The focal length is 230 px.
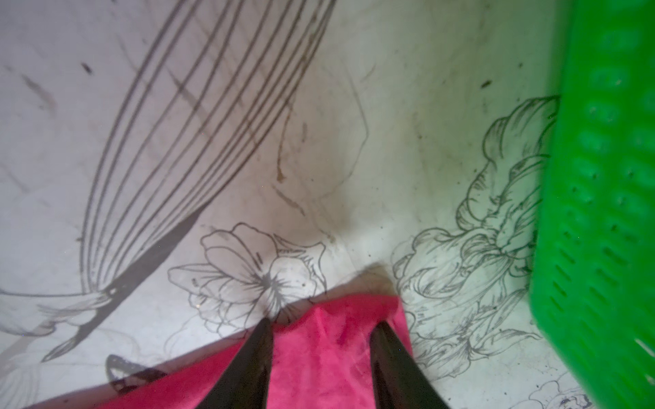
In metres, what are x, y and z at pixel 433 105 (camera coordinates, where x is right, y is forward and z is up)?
(0.035, 0.072, 0.028)

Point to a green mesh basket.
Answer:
(602,212)

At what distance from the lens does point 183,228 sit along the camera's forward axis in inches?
2.97

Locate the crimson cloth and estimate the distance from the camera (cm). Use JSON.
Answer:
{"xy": [319, 354], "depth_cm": 10.2}

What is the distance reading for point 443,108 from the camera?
2.86 inches

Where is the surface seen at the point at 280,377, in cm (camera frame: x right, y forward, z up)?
(-1.9, 10.5, -7.5)

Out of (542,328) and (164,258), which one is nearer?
(164,258)

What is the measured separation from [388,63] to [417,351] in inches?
4.91

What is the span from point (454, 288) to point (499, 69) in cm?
8.3

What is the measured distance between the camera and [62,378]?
0.092 metres

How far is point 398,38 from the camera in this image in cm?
6.3

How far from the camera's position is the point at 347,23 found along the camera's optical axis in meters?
0.061

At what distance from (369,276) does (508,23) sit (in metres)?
0.088

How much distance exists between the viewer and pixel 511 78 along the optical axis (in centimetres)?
7.2

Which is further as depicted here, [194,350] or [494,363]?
[494,363]

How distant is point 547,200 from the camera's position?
8.7 centimetres

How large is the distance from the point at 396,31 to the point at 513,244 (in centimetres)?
9.4

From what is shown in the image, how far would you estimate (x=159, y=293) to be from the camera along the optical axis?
84mm

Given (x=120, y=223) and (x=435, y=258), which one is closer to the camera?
(x=120, y=223)
